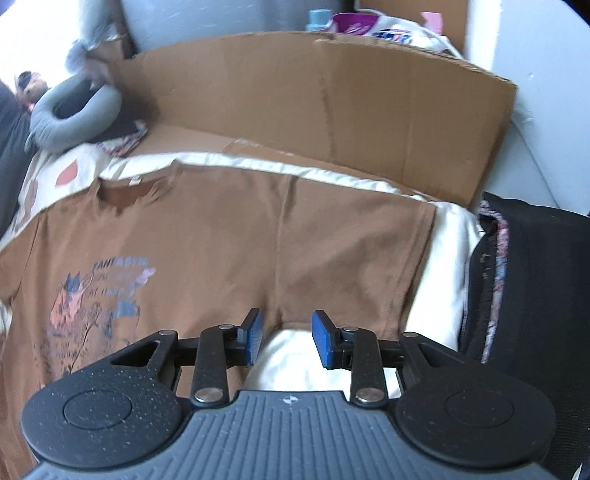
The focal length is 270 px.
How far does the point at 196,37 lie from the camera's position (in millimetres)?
399

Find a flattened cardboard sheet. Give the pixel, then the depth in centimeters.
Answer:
(332,111), 35.0 centimeters

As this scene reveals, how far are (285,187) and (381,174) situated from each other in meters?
0.150

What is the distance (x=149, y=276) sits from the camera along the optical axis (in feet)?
1.079

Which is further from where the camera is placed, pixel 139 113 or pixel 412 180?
pixel 139 113

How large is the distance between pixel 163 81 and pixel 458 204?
656mm

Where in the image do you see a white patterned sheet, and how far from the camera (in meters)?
[450,251], 0.291 meters

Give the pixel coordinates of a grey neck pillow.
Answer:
(74, 111)

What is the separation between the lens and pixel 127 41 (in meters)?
0.448

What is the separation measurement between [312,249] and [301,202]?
0.250ft

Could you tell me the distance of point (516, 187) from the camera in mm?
279

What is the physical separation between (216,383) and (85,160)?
2.180 feet

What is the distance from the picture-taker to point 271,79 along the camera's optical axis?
0.370 m

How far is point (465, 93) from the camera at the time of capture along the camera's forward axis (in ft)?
0.686

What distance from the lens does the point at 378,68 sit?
24.8 cm

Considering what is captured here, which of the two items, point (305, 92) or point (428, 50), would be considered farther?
point (305, 92)

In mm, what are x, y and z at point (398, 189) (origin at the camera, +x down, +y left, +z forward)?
(-86, -146, 353)

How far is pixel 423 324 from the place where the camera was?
25.6cm

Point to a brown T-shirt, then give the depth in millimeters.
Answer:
(229, 229), 355 millimeters

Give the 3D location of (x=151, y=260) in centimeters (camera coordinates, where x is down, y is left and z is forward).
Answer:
(1.3, 19.3, 34.3)

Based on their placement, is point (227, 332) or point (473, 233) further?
point (473, 233)
